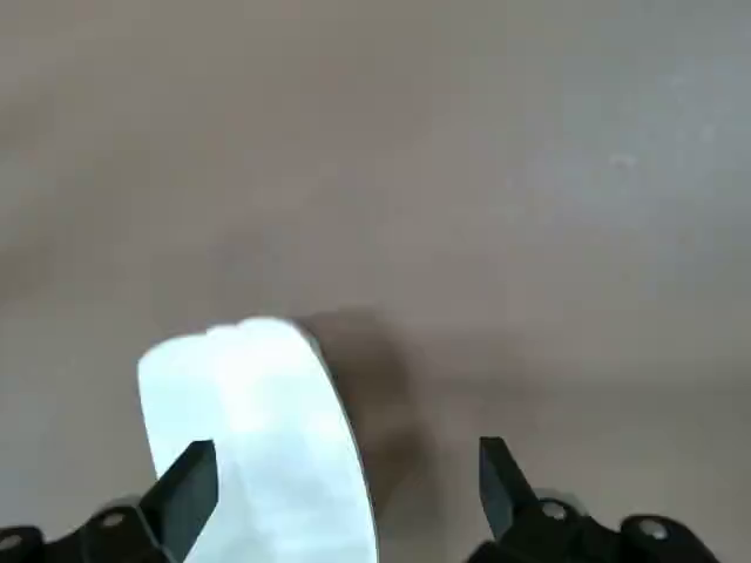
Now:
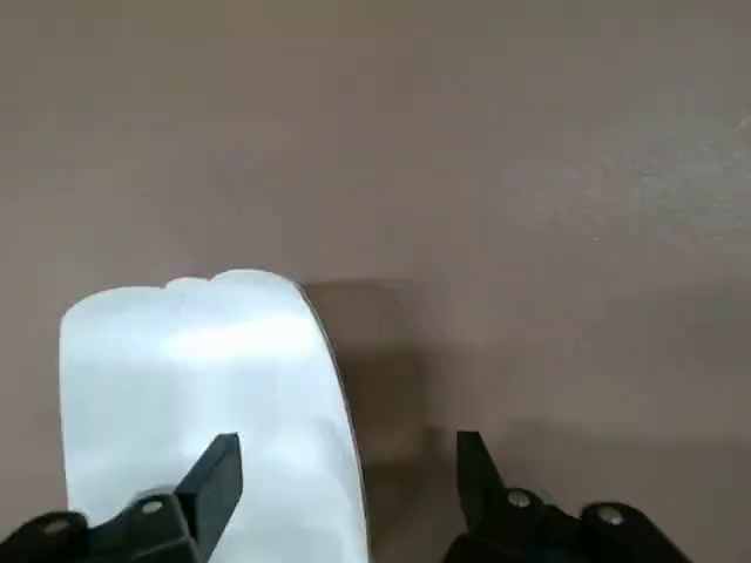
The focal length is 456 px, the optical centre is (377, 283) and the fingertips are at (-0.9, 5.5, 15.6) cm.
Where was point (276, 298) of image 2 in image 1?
[284, 336]
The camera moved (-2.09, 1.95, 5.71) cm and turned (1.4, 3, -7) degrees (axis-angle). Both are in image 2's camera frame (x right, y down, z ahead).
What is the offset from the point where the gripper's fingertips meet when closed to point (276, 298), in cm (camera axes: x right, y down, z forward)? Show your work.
In image 1: (284, 336)
Lens distortion: small
Corrected for the turn = (284, 336) rotated by (-1.4, -3, 7) degrees = (252, 335)
Parallax in y = 335 - 298 = 37 px
Pixels from centre = 335 - 283 = 52 px
Depth = (focal length * move down - pixels from centre * move ahead) / parallax = (456 * 1.95 - 52 * 5.71) / 37 = (889.2 - 296.92) / 37 = 592.28 / 37 = 16.0 cm
Right of the camera = (x - centre x) * depth / focal length = (276 - 377) * 16.0 / 456 = -3.5 cm
Down from the camera = (y - centre y) * depth / focal length = (298 - 283) * 16.0 / 456 = 0.5 cm
Offset = (right, down, depth) - fingertips = (-3.5, 0.5, 16.0) - (-0.9, 5.5, 15.6) = (-2.6, -5.0, 0.4) cm
Would the fingertips close on that exact spot? no
